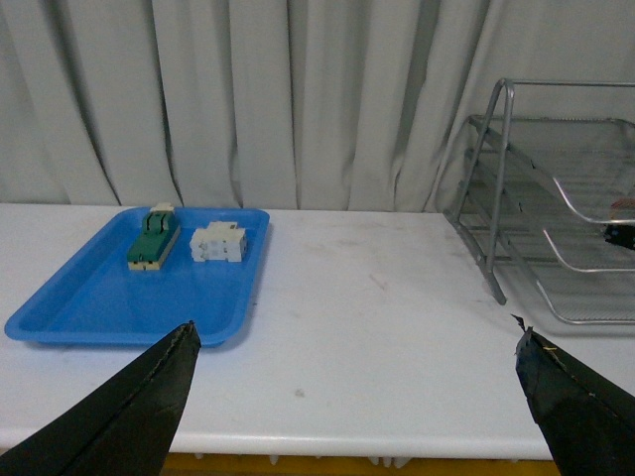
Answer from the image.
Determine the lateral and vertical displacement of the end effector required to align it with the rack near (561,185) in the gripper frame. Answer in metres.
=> right by 0.247; down by 0.084
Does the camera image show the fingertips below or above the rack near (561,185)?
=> below
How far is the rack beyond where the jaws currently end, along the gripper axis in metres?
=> 0.309
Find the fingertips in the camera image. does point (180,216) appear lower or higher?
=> higher
